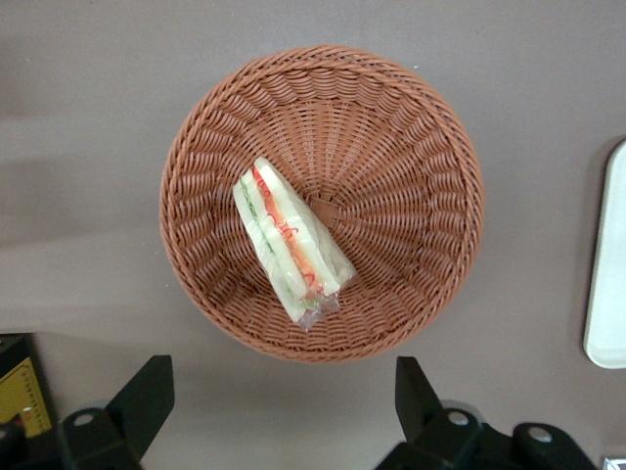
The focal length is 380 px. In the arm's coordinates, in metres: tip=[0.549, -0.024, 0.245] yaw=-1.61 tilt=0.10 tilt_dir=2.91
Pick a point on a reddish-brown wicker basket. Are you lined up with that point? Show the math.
Reddish-brown wicker basket: pixel (366, 141)
Going straight down, the gripper lands at: (302, 262)
Gap right in the image ≈ 0.058 m
Gap up in the image ≈ 0.089 m
Image right, in the arm's axes = (cos(yaw), sin(yaw)) = (cos(-1.61), sin(-1.61)) = (-0.039, -0.999)
Image up, in the arm's axes = (-sin(yaw), cos(yaw)) = (0.999, -0.039)
Move = gap right · image right + gap up · image up = 0.058 · (-0.039, -0.999) + 0.089 · (0.999, -0.039) = (0.087, -0.061) m
New position = tip + move = (0.549, -0.024) + (0.087, -0.061) = (0.636, -0.085) m
Distance to move = √(0.087² + (-0.061)²) = 0.106 m
Lined up (within 0.02 m)? 0.106 ≥ 0.02, so no
